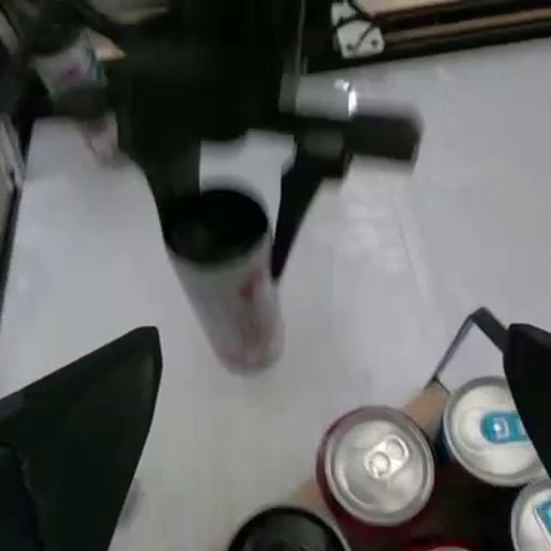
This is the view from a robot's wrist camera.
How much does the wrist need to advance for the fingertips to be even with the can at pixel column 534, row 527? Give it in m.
~0.075 meters
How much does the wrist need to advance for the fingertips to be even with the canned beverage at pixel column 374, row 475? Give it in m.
~0.105 meters
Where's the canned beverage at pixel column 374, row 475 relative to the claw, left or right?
right
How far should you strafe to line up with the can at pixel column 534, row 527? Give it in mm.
right by 103 millimeters
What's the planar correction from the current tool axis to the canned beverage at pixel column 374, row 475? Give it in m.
right by 0.035 meters, then down by 0.127 meters
